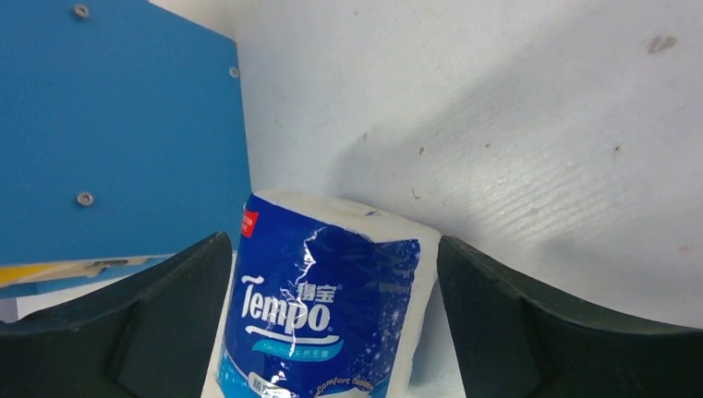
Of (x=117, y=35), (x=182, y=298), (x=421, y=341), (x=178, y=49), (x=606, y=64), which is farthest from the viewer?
(x=178, y=49)

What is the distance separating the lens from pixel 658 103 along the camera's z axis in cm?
19.1

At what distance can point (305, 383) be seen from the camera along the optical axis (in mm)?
174

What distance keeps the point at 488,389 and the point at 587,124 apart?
16.2cm

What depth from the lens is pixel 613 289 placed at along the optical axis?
0.648ft

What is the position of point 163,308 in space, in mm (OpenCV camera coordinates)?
(-43, 25, 91)

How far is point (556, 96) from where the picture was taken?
21.7 centimetres

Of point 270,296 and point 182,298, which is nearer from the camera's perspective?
point 182,298

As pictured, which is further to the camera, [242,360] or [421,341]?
[421,341]

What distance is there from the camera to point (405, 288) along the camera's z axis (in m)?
0.19

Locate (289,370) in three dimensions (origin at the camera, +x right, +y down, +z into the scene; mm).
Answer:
(-27, 75, 174)

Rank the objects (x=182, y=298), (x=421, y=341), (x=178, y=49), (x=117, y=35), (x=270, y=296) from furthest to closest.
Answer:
(x=178, y=49)
(x=117, y=35)
(x=421, y=341)
(x=270, y=296)
(x=182, y=298)

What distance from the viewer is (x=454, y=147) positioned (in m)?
0.25

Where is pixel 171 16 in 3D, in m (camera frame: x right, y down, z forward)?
(-0.148, -0.150, 0.321)

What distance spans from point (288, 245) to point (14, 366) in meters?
0.13

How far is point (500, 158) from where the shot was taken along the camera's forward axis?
23.3cm

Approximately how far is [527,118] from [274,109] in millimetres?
205

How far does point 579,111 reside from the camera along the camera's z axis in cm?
21.0

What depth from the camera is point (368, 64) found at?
0.951 feet

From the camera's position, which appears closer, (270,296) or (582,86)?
(270,296)

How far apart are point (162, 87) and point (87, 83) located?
2.14 inches

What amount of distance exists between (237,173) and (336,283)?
0.20 metres
